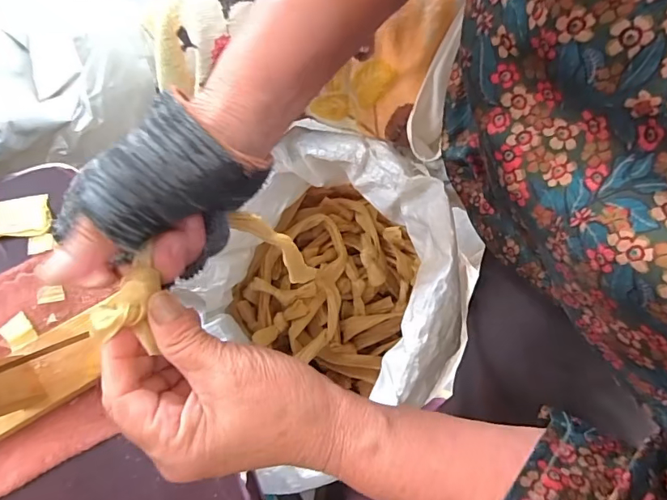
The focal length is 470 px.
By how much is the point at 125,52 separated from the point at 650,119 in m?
0.486

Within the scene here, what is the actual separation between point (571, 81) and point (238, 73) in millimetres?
155

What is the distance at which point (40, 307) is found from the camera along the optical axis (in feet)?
1.149

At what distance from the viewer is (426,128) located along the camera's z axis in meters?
0.442

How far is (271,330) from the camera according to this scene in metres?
0.566

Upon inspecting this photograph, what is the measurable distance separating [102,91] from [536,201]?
422 millimetres

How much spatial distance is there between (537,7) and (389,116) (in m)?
0.263

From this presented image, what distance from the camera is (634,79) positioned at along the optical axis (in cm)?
17.2

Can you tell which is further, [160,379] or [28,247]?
[28,247]

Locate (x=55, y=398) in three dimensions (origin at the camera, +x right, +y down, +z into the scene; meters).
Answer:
(-0.188, 0.101, 0.323)

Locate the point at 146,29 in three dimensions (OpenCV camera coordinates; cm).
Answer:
(-17.5, -20.7, 44.4)

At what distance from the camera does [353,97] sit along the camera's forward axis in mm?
419

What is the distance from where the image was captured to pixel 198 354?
0.737ft

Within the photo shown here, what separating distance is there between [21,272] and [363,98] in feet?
1.017

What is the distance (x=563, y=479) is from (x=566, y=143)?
0.167m

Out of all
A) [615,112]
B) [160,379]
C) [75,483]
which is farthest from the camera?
[75,483]

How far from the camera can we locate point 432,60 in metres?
0.391

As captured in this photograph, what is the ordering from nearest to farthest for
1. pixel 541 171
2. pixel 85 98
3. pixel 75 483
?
pixel 541 171
pixel 75 483
pixel 85 98

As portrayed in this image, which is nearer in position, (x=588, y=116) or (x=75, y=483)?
(x=588, y=116)

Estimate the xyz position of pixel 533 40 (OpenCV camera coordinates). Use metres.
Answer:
(0.083, -0.087, 0.191)

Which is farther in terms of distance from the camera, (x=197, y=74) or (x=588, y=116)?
(x=197, y=74)

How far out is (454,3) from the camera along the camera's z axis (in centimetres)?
37.4

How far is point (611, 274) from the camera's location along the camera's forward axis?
195 millimetres
